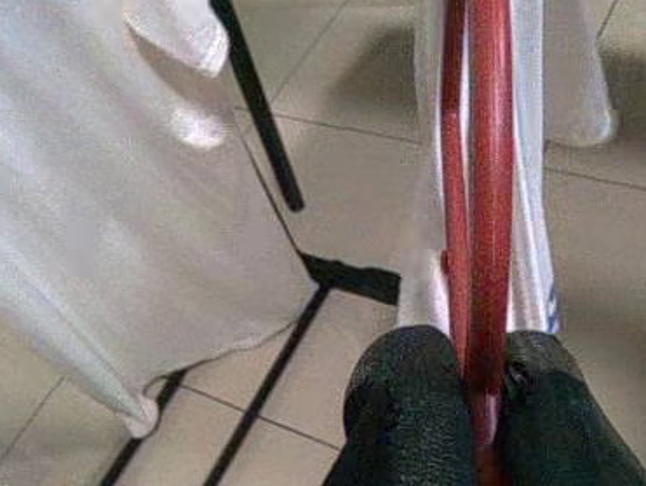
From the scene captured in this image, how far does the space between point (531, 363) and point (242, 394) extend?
975mm

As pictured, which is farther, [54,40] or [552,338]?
[54,40]

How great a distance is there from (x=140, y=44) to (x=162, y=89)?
1.91 inches

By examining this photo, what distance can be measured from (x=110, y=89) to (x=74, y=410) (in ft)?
2.004

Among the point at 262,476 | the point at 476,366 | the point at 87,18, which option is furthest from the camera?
the point at 262,476

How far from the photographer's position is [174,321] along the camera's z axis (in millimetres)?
971

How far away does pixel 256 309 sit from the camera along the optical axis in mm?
1013

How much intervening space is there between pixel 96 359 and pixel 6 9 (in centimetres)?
44.6

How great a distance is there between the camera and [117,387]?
3.170 feet

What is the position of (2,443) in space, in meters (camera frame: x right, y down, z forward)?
(-0.492, 0.312, 1.126)

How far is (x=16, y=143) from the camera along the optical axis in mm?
711

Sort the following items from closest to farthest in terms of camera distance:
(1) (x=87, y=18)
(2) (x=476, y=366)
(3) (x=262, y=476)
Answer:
(2) (x=476, y=366), (1) (x=87, y=18), (3) (x=262, y=476)

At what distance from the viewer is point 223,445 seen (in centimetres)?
98.6

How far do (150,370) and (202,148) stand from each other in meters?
0.394

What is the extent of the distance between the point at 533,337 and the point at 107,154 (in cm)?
70.8

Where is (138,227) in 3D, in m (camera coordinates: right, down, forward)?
(-0.205, -0.015, 0.825)

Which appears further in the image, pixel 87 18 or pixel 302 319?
pixel 302 319

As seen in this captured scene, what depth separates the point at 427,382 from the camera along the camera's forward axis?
0.247 ft

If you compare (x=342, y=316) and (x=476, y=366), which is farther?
(x=342, y=316)

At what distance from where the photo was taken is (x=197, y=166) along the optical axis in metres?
0.779

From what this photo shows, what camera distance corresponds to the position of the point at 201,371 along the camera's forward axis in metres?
1.072

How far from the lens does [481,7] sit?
8.3cm

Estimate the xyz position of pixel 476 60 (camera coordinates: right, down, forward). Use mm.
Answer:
(17, -20, 80)
